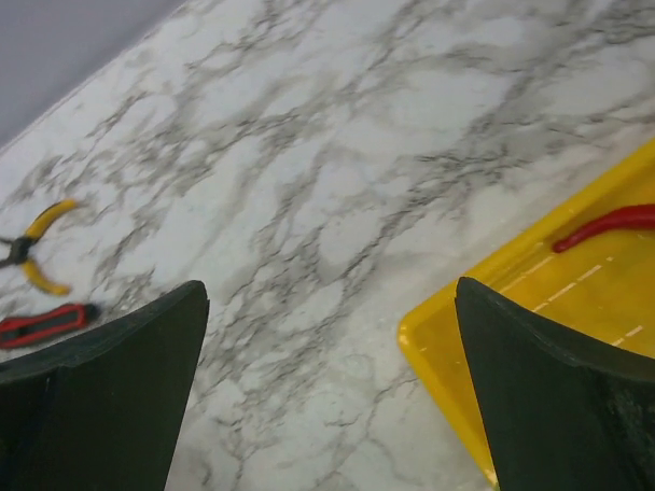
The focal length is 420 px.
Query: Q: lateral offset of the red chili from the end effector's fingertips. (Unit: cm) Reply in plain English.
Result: The arm's lateral step to align the jaws with the red chili is 21.5 cm to the right.
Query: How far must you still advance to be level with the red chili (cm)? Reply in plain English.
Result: The gripper's remaining advance to be level with the red chili is 11.6 cm.
